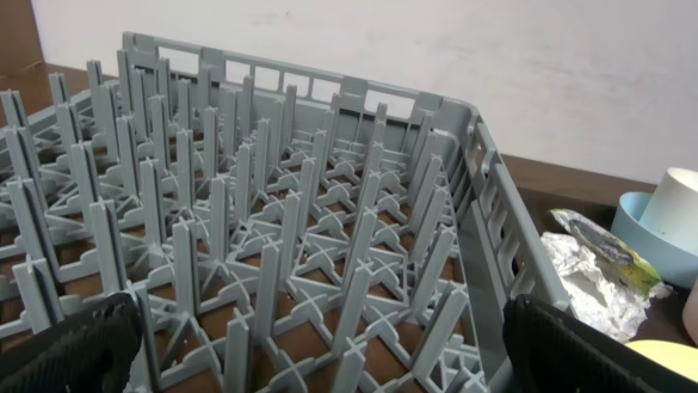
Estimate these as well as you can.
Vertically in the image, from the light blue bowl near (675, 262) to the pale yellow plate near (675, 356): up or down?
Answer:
down
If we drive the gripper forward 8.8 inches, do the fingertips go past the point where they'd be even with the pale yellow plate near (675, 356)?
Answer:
Yes.
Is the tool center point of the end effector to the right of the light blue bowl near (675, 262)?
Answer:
No.
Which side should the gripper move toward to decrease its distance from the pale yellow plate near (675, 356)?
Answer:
right
